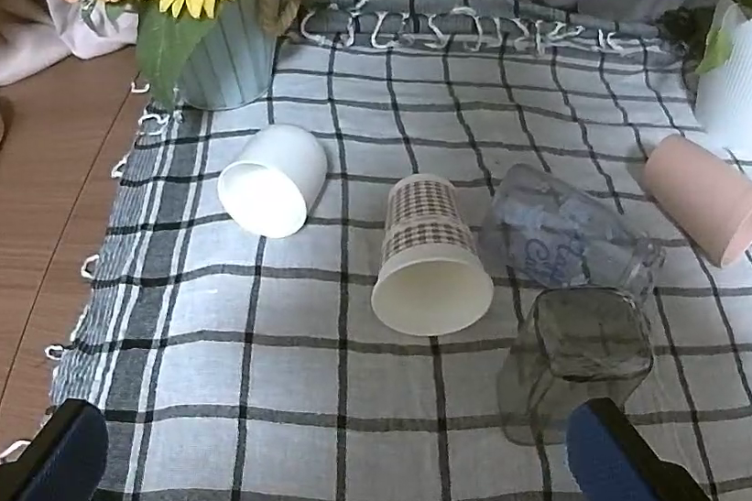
Operator: Would someone who claims the sunflower vase lies right of the image centre be mistaken?
Options: no | yes
Robot: yes
Operator: Would cropping away the right half of the photo leave the sunflower vase in it?
Options: yes | no
Robot: yes
Operator: To touch the sunflower vase, would the camera have to travel farther than the patterned paper cup @ (x=430, y=255) is from it?
Options: yes | no
Robot: yes
Operator: Suppose the camera faces due south. Is the white cup @ (x=271, y=180) on the east or west side of the patterned paper cup @ (x=430, y=255)?
Options: west | east
Robot: east
Operator: In a pixel editor, which arrow, left or right, would you hold to drag a marker placed on the patterned paper cup @ (x=430, y=255) over to the pink cup @ (x=705, y=198)?
Options: left | right
Robot: right
